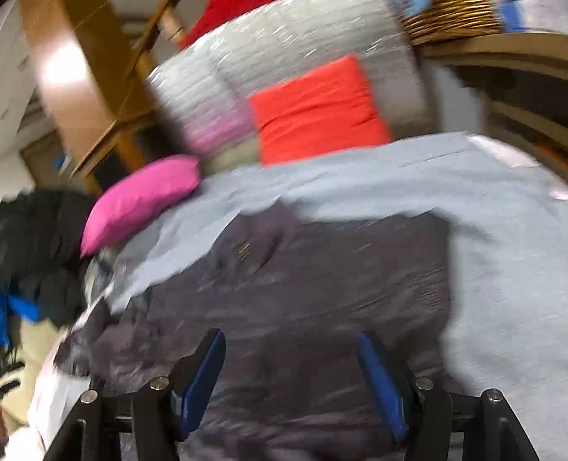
The spot at pixel (x=464, y=298) closer than the spot at pixel (x=177, y=109)? True or false?
true
What distance separates the spot at pixel (x=74, y=276) from the spot at pixel (x=448, y=180) (centimetres)? No need to be exact. Number only.
92
distance from camera to the spot at pixel (x=194, y=340) (centimetres)? No need to be exact. Number only.
26
How much more distant from the viewpoint is the spot at pixel (x=309, y=98) than the spot at pixel (x=448, y=180) (centimetres)? No need to be exact. Number only.
44
The spot at pixel (x=74, y=276) and the spot at pixel (x=443, y=296): which of them is farther from the lens?
spot at pixel (x=74, y=276)
